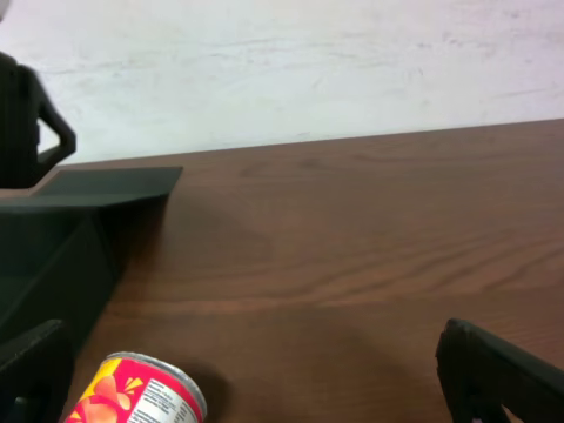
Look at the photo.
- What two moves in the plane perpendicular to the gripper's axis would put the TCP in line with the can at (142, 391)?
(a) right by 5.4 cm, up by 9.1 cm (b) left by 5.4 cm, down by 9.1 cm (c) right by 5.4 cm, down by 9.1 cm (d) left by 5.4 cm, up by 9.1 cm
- (b)
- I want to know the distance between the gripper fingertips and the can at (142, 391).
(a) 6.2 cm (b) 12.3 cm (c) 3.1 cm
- (b)
